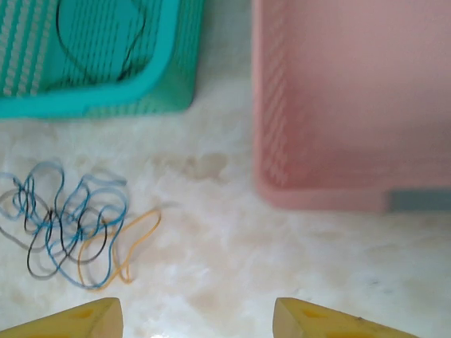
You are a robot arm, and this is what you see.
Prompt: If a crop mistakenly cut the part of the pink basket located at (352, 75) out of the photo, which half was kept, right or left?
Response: left

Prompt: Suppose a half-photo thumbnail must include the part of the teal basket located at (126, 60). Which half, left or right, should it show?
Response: left

